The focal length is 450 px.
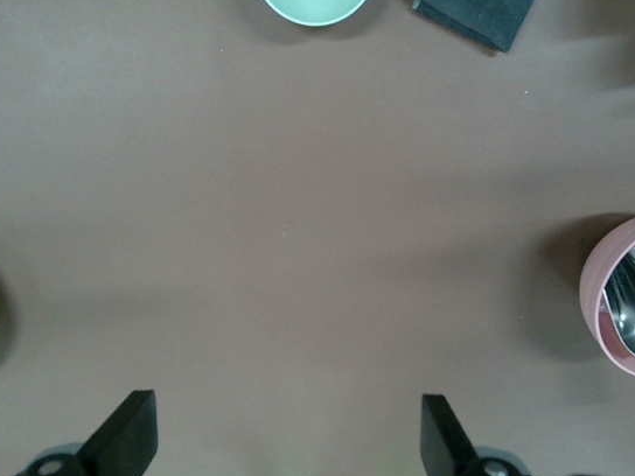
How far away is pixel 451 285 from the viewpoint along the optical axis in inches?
22.37

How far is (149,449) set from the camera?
147 millimetres

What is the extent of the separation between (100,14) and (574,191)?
567 millimetres

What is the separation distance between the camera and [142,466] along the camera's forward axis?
0.463 feet

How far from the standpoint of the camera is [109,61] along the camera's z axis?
48.4cm

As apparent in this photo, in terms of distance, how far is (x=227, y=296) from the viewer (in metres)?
0.568

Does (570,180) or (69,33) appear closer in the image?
(69,33)

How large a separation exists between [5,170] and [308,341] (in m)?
0.412

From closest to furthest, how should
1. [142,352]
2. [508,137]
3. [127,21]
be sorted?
[127,21]
[508,137]
[142,352]

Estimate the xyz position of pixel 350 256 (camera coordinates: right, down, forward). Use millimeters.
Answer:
(41, 22, 554)

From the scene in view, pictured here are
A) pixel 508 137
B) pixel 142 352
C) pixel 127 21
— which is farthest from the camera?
pixel 142 352

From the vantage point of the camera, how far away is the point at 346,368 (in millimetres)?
601

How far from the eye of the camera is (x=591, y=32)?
483mm

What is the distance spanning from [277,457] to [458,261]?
37.8 centimetres

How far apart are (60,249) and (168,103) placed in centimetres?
22.4

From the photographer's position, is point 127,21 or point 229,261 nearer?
point 127,21

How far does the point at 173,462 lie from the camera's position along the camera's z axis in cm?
64.2

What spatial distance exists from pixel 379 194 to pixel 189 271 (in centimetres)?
25.0

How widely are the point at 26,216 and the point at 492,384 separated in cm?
63.1

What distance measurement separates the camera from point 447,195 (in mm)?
534

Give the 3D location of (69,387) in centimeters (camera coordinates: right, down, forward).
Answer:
(-33.2, 20.1, 60.3)

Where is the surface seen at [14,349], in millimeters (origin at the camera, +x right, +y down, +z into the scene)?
(-393, 145, 584)

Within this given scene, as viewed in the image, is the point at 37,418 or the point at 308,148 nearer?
the point at 308,148
